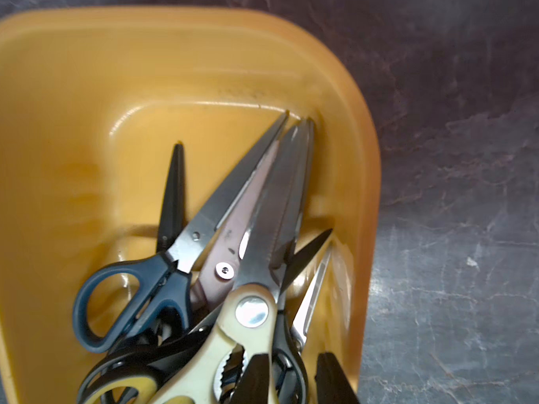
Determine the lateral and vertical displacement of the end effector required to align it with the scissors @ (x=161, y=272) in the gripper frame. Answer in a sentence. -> The planar move that aligns the end effector with the scissors @ (x=161, y=272) is 7.1cm left and 0.0cm up.
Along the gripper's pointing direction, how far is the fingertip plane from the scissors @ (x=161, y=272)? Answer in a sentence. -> Projected onto the approach axis, the distance from the fingertips to the scissors @ (x=161, y=272) comes to 5.5cm.
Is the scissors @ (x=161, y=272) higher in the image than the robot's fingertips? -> Yes.
